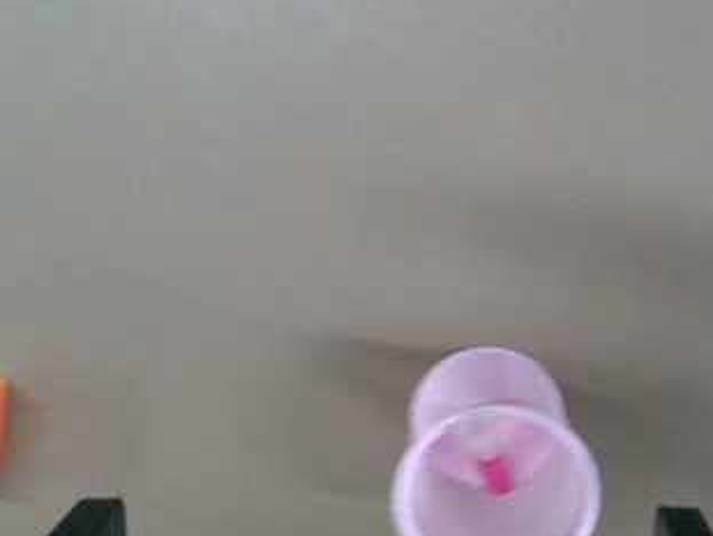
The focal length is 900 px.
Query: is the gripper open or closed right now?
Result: the gripper is open.
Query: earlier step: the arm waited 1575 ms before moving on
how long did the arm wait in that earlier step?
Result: 1575 ms
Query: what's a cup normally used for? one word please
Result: drinking
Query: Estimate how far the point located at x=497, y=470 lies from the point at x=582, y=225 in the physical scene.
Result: about 140 millimeters
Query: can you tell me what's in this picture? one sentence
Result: a light pink cup-like object with something bright pink inside sits on a plain greyish surface, with a bit of something orange at the left edge and dark gripper tips at the bottom corners.
